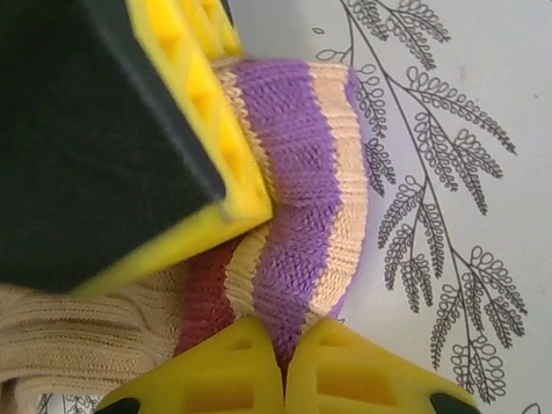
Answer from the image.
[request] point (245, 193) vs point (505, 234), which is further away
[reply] point (505, 234)
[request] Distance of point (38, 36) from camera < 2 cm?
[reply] no
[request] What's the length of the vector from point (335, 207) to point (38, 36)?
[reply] about 6.1 cm
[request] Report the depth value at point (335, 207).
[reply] about 8.9 cm
